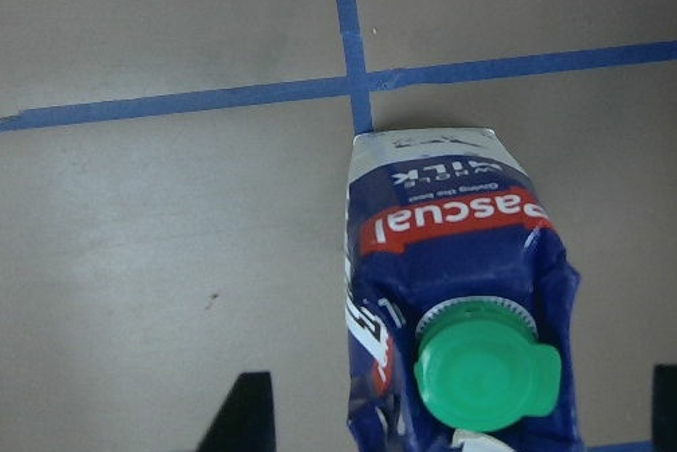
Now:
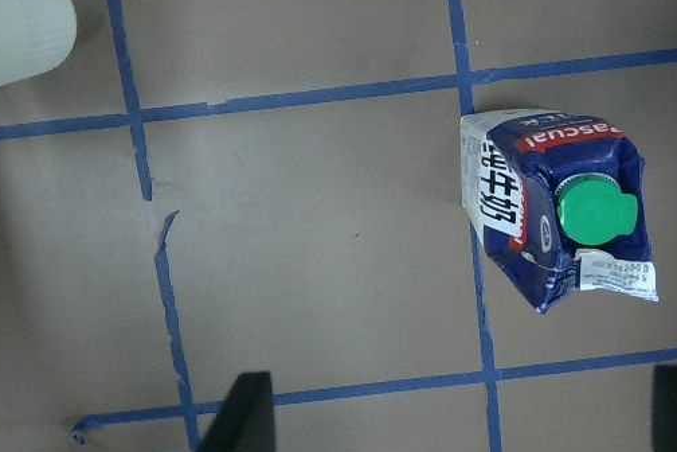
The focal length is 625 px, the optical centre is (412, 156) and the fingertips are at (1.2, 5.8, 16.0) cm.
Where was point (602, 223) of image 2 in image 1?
[495, 397]
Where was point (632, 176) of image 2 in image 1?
[555, 308]
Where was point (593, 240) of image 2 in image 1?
[478, 424]
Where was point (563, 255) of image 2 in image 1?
[429, 443]
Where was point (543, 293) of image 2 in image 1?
out of view
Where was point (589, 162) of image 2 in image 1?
[477, 277]
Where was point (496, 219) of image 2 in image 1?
[359, 325]
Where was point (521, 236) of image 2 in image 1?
[386, 367]
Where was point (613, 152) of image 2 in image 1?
[523, 258]
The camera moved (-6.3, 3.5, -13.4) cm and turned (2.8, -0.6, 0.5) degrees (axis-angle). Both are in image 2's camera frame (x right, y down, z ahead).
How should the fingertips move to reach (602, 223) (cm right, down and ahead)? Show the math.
In image 1: (495, 397)
Lens distortion: small
With the camera's turn undone = (495, 397) rotated by (-2.8, 0.6, -0.5) degrees = (506, 432)
Disparity in y = 432 − 223 = 209 px
Pixels from centre = 432 − 156 = 276 px
Depth = (focal length × move down − pixels from centre × move ahead) / disparity = (625 × 3.5 − 276 × (-13.4)) / 209 = (2187.5 − (-3698.4)) / 209 = 5885.9 / 209 = 28.2 cm
Right of the camera = (x − centre x) × depth / focal length = (602 − 412) × 28.2 / 625 = 8.6 cm
Down from the camera = (y − centre y) × depth / focal length = (223 − 156) × 28.2 / 625 = 3.0 cm
Offset = (right, down, depth) − fingertips = (8.6, 3.0, 28.2) − (1.2, 5.8, 16.0) = (7.4, -2.8, 12.2) cm
Is that point where the fingertips would close? no
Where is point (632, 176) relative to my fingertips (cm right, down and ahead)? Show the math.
In image 1: (555, 308)
Lens distortion: small
With the camera's turn undone = (555, 308) rotated by (-2.8, 0.6, -0.5) degrees = (565, 340)
Disparity in y = 340 − 176 = 164 px
Pixels from centre = 340 − 156 = 184 px
Depth = (focal length × move down − pixels from centre × move ahead) / disparity = (625 × 3.5 − 184 × (-13.4)) / 164 = (2187.5 − (-2465.6)) / 164 = 4653.1 / 164 = 28.4 cm
Right of the camera = (x − centre x) × depth / focal length = (632 − 412) × 28.4 / 625 = 10.0 cm
Down from the camera = (y − centre y) × depth / focal length = (176 − 156) × 28.4 / 625 = 0.9 cm
Offset = (right, down, depth) − fingertips = (10.0, 0.9, 28.4) − (1.2, 5.8, 16.0) = (8.8, -4.9, 12.4) cm
Is that point where the fingertips would close? no
